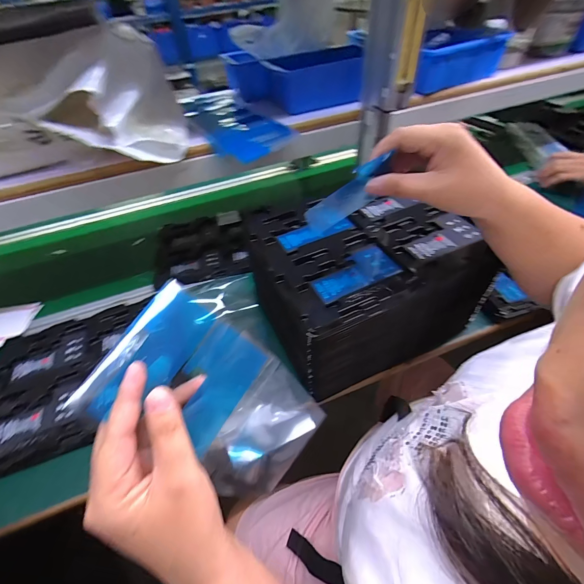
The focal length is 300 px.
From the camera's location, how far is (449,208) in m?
0.276

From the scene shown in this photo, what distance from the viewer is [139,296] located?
22.60 inches

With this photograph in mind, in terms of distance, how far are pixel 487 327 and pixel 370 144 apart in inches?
14.19

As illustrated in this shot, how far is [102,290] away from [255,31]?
60.7 centimetres

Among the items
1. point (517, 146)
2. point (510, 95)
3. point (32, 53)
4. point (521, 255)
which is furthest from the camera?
point (517, 146)

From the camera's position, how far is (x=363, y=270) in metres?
0.349

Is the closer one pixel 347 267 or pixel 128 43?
pixel 347 267

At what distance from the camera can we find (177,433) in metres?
0.197

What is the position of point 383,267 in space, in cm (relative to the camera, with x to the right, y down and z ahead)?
(10.6, -2.8, 35.1)

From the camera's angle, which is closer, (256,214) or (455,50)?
(455,50)

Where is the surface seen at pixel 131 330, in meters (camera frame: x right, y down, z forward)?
(-0.265, 0.063, 0.499)

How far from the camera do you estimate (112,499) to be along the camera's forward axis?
0.570 feet

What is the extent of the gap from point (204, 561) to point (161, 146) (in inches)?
17.38

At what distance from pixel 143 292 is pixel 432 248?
51.0 cm

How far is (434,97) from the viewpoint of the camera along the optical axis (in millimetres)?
543

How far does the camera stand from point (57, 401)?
16.65 inches

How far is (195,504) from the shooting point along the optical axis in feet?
0.615

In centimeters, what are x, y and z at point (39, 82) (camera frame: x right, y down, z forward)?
(-32.3, -26.8, 38.7)

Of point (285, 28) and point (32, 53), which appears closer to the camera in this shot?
point (32, 53)

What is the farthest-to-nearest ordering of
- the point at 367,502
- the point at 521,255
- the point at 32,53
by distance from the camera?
the point at 32,53
the point at 521,255
the point at 367,502

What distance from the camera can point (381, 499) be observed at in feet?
0.751

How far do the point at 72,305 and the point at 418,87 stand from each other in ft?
2.465

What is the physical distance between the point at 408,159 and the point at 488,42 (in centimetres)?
44.7
